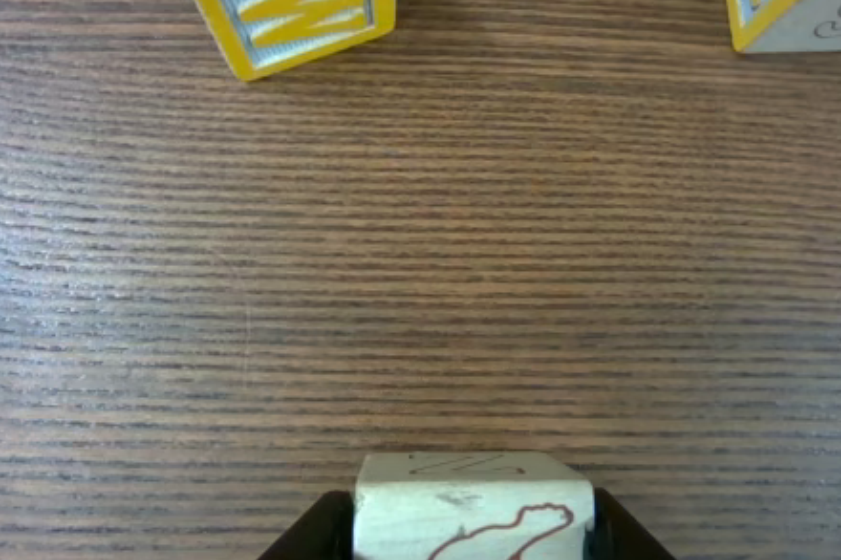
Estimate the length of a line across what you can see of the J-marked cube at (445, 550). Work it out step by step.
Physical size ≈ 2.8 cm
Endpoints: (354, 550), (582, 550)
Size in the image = 582 − 354 = 228 px
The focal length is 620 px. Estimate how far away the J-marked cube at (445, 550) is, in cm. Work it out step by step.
Depth = focal length × physical size ÷ size in the image = 620 × 2.8 ÷ 228 = 7.6 cm
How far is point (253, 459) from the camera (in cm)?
10.3
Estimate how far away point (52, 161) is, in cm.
10.5
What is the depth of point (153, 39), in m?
0.109
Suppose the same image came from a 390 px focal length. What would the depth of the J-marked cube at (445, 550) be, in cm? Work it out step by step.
Depth = focal length × physical size ÷ size in the image = 390 × 2.8 ÷ 228 = 4.8 cm
